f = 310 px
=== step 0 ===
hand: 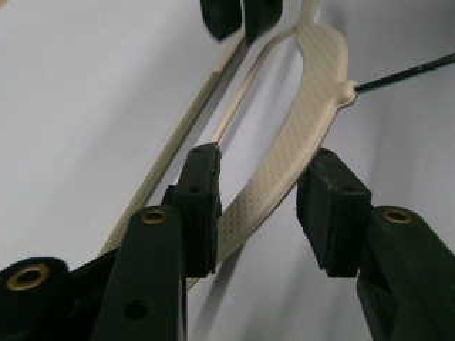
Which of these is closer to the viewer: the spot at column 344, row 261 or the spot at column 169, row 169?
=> the spot at column 344, row 261
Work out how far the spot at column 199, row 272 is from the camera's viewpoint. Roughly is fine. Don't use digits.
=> eight centimetres
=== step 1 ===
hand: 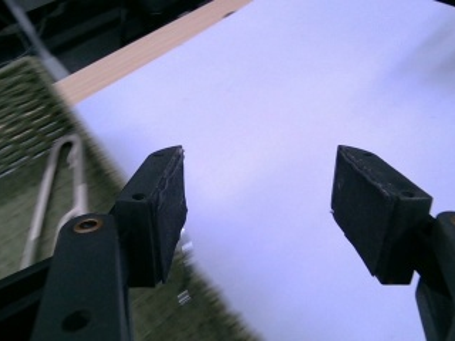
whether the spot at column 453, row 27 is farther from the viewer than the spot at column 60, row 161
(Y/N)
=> Y
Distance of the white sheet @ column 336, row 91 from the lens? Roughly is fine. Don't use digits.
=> forty-three centimetres
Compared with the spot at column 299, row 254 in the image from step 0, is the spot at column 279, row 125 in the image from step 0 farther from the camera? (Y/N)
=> Y
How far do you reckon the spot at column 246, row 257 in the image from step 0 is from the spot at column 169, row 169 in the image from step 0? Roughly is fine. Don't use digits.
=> seven centimetres
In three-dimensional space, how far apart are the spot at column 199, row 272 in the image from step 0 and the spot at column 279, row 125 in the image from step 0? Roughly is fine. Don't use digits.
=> thirteen centimetres
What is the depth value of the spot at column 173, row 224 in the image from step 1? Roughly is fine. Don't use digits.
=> nine centimetres
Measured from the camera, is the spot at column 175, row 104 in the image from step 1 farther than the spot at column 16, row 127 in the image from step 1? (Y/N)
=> Y
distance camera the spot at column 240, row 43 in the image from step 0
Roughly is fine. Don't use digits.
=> twenty-four centimetres
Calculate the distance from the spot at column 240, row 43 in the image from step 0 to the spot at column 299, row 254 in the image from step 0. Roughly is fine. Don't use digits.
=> seventeen centimetres
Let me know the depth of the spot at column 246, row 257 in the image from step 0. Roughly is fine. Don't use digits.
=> fifteen centimetres
